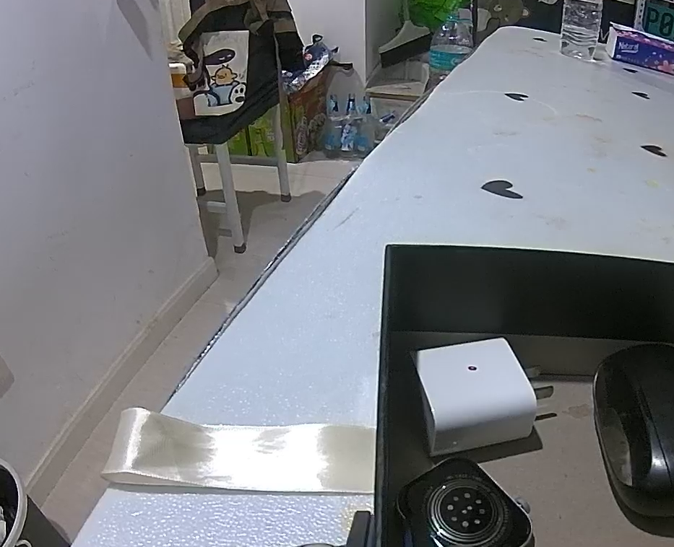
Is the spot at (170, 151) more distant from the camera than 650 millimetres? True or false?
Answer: true
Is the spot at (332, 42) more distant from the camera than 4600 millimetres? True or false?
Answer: false
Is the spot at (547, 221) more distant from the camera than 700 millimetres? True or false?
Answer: false
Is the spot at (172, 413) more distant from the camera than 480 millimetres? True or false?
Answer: false
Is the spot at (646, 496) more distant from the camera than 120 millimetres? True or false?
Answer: true
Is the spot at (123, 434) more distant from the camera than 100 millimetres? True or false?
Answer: true
